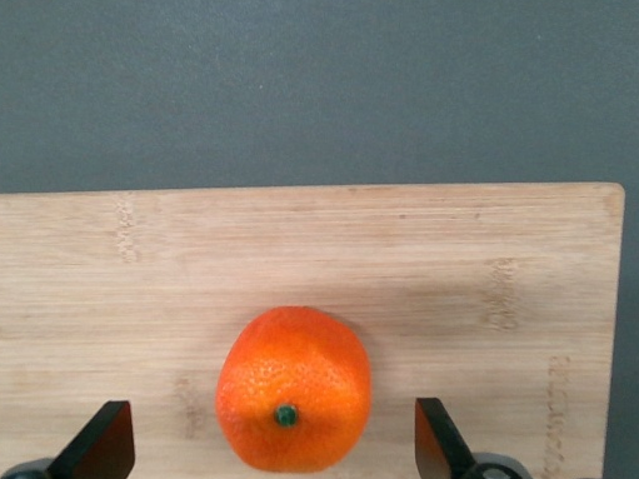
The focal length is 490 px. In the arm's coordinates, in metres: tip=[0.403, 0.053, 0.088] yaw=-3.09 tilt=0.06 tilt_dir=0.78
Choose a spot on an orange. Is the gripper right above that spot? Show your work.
Orange: at (293, 385)
Spot straight below the gripper: (283, 398)
Error right in the picture ≈ 0.004 m
Error up in the picture ≈ 0.005 m
Picture right, in the arm's axes = (cos(yaw), sin(yaw)) = (cos(-3.09), sin(-3.09)) = (-0.999, -0.052)
Picture up, in the arm's axes = (-sin(yaw), cos(yaw)) = (0.052, -0.999)
Move = error right * picture right + error up * picture up = 0.004 * (-0.999, -0.052) + 0.005 * (0.052, -0.999) = (-0.004, -0.005) m
Goal = tip + move = (0.403, 0.053) + (-0.004, -0.005) = (0.399, 0.048) m
Distance to move = sqrt((-0.004)^2 + (-0.005)^2) = 0.006 m
Lined up (within 0.02 m)? 0.006 < 0.02, so yes
